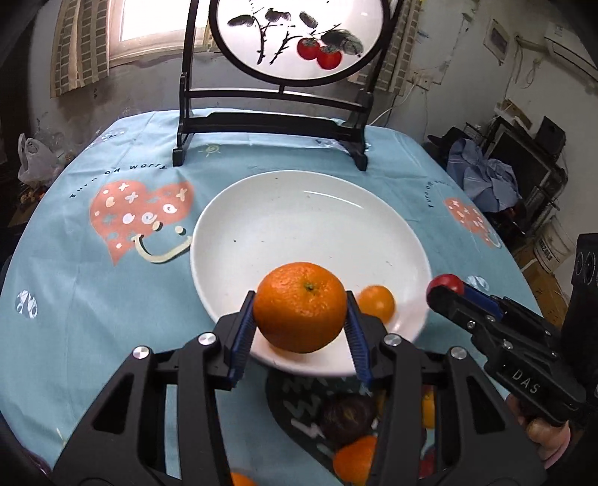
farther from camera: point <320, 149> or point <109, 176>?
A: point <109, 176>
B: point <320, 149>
B

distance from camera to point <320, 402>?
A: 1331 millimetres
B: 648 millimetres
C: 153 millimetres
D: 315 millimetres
C

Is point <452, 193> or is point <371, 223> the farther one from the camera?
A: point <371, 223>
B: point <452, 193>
B

